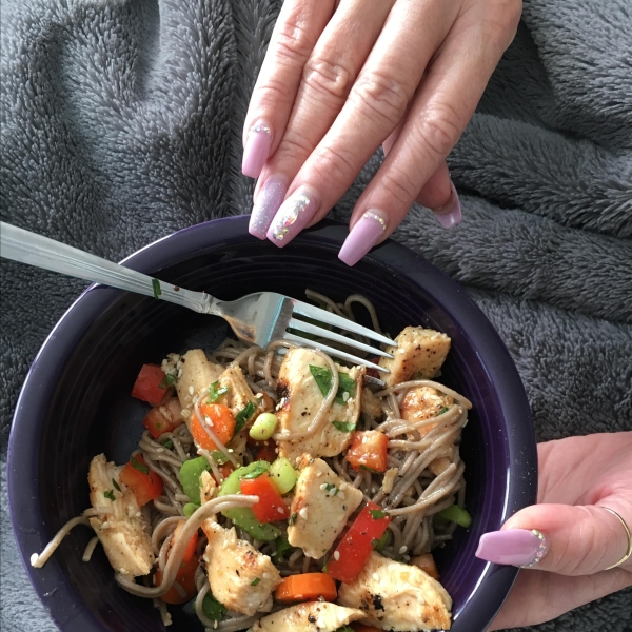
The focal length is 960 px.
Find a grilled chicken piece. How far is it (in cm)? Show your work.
Location: (120, 521)
Edges: (96, 456), (139, 575)
Apparent size = sqrt((139 - 96)^2 + (575 - 456)^2) = 127 px
Actual size ≈ 4.5 cm
Distance = focal length * actual size / apparent size = 960 * 4.5 / 127 = 34.0 cm
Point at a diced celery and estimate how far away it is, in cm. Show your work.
Location: (282, 475)
Edges: (279, 457), (287, 492)
Apparent size = sqrt((287 - 279)^2 + (492 - 457)^2) = 36 px
Actual size ≈ 1.3 cm
Distance = focal length * actual size / apparent size = 960 * 1.3 / 36 = 34.7 cm
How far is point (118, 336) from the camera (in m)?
0.343
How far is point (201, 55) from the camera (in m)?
0.412
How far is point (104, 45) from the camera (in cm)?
41.7
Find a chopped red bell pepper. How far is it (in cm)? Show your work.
Location: (357, 542)
Edges: (335, 578), (380, 507)
Apparent size = sqrt((380 - 335)^2 + (578 - 507)^2) = 84 px
Actual size ≈ 3.0 cm
Distance = focal length * actual size / apparent size = 960 * 3.0 / 84 = 34.3 cm
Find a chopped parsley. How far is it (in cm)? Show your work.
Location: (328, 380)
Edges: (310, 369), (352, 395)
Apparent size = sqrt((352 - 310)^2 + (395 - 369)^2) = 49 px
Actual size ≈ 1.8 cm
Distance = focal length * actual size / apparent size = 960 * 1.8 / 49 = 35.3 cm
